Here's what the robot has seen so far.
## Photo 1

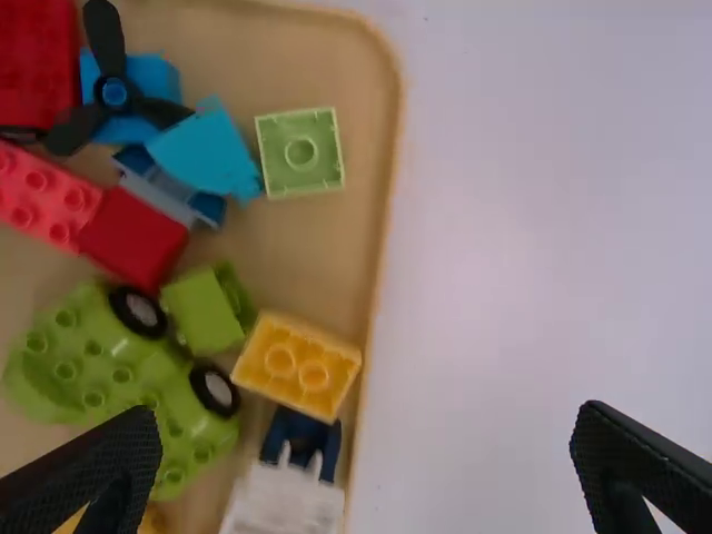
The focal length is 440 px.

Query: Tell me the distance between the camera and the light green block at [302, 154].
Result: 17.6 centimetres
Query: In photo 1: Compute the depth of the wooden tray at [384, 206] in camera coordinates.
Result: 20.0 centimetres
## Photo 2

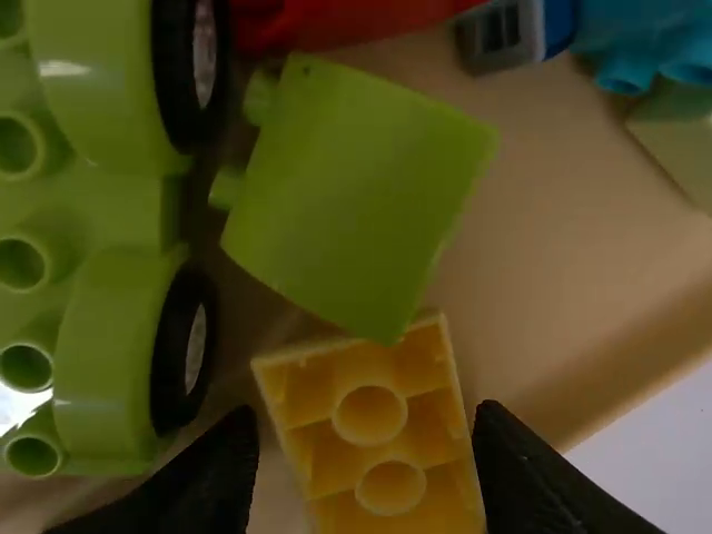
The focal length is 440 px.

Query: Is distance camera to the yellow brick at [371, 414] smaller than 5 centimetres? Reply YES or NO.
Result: NO
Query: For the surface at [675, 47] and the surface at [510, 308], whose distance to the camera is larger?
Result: The surface at [510, 308]
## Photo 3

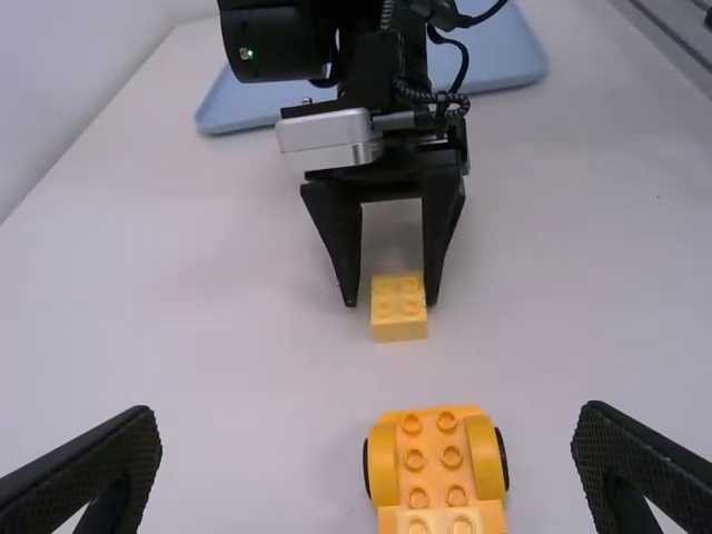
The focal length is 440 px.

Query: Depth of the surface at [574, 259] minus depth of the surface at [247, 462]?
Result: 4.9 centimetres
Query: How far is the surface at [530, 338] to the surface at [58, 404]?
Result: 29.3 centimetres
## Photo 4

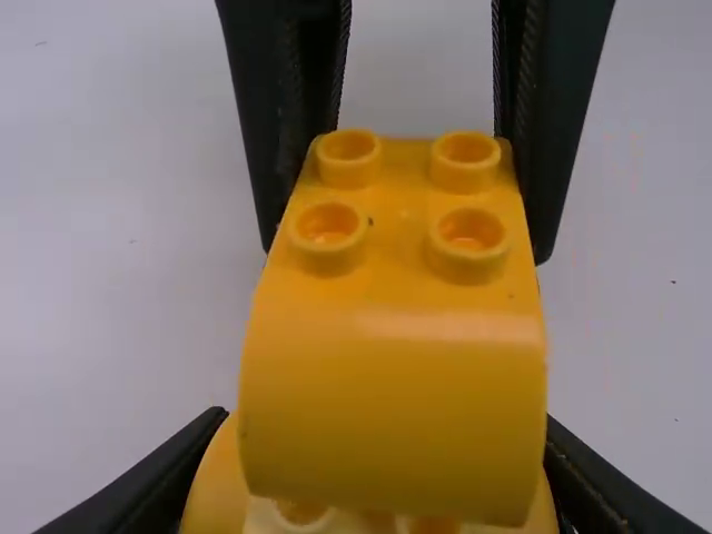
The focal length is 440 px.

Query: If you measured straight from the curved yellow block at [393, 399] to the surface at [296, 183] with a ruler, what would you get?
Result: 3.5 centimetres
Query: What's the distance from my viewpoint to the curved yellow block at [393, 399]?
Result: 4.5 centimetres
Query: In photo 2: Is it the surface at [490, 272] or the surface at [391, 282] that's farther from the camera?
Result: The surface at [490, 272]
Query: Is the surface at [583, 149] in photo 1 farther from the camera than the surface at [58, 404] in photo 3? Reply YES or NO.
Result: NO
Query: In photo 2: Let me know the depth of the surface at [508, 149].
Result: 8.6 centimetres
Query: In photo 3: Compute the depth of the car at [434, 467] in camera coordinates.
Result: 18.8 centimetres
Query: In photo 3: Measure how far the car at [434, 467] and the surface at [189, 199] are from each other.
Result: 32.5 centimetres
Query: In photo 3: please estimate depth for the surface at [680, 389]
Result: 21.1 centimetres
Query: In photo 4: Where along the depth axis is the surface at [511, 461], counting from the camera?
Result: 4.4 centimetres
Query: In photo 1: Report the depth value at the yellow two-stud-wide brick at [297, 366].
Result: 19.0 centimetres
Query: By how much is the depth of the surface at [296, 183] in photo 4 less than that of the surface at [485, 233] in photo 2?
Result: 2.7 centimetres
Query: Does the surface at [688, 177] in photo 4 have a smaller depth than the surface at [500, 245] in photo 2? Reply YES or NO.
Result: NO
